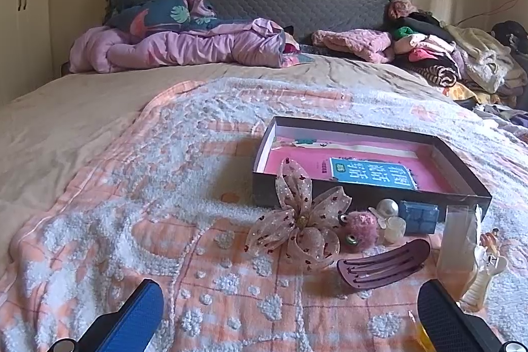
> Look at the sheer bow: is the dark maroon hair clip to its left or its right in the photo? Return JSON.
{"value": "right"}
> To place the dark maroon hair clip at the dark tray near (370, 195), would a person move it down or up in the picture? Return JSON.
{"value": "up"}
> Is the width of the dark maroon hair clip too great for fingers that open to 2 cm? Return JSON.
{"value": true}
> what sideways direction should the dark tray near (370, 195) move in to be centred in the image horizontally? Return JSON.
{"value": "left"}
